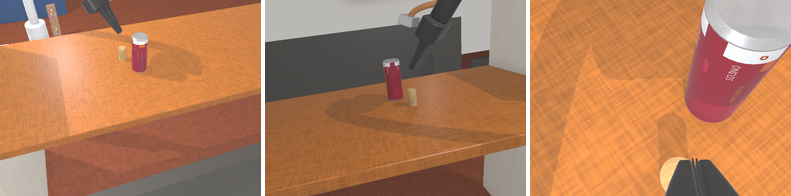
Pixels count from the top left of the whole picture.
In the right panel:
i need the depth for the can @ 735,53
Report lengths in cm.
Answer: The can @ 735,53 sits about 12.4 centimetres away.
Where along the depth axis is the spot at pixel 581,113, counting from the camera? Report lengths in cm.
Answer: Approximately 24.2 centimetres.
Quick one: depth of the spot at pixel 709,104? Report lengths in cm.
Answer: Maybe 19.3 centimetres.
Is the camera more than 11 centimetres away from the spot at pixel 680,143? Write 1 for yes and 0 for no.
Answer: 1
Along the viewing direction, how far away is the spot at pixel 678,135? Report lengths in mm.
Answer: Somewhere near 233 millimetres.
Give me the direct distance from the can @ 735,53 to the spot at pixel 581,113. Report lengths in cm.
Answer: Around 17.2 centimetres.
